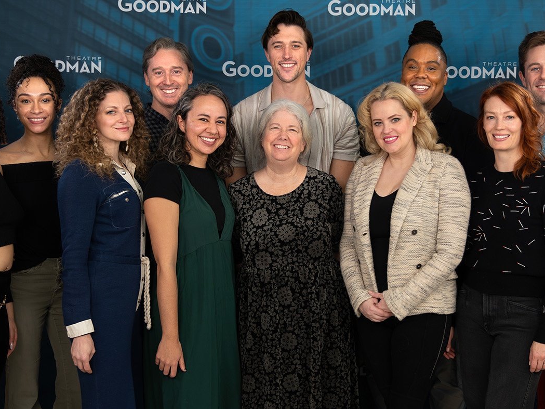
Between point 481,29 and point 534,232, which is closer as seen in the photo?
point 534,232

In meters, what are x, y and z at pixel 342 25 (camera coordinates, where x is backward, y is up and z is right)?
(-3.63, 1.17, 0.46)

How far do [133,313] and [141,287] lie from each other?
4.3 inches

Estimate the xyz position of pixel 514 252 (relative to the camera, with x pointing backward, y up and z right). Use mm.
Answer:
(-2190, -187, 946)

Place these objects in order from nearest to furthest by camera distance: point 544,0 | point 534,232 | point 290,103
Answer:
point 534,232 < point 290,103 < point 544,0

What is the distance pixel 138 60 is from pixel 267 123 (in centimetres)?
149

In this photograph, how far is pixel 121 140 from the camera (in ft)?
7.66

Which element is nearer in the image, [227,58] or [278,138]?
[278,138]

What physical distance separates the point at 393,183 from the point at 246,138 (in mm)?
1015

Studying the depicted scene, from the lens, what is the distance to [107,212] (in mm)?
2140

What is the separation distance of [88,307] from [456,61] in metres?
2.78

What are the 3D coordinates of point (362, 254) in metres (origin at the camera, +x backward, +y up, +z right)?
(-2.41, -0.22, 0.39)

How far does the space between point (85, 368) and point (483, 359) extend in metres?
1.57

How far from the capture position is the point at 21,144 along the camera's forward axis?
9.24 ft

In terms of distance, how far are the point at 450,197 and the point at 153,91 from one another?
5.58ft

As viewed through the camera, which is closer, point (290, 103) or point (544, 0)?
point (290, 103)

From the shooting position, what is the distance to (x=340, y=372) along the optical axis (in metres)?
2.46

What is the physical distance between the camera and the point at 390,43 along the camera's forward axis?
3.63 m

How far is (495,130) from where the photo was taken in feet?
7.41

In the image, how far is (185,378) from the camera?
7.52 feet

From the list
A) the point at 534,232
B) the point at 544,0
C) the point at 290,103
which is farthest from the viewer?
the point at 544,0

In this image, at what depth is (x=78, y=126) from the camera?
88.0 inches

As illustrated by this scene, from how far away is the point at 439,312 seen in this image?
7.63 feet
